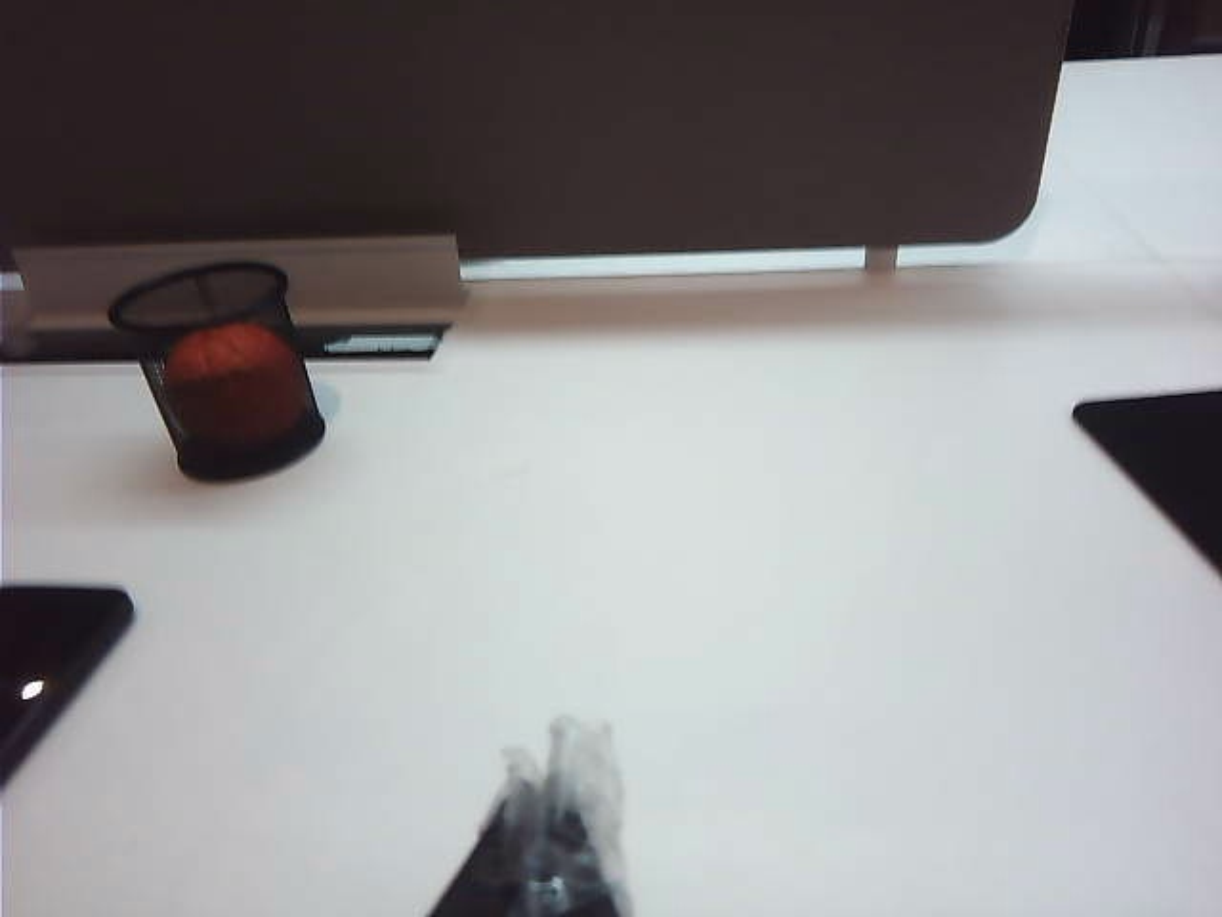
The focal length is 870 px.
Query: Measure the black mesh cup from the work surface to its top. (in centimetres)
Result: 9.6 cm
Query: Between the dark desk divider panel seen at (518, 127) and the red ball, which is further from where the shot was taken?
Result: the dark desk divider panel
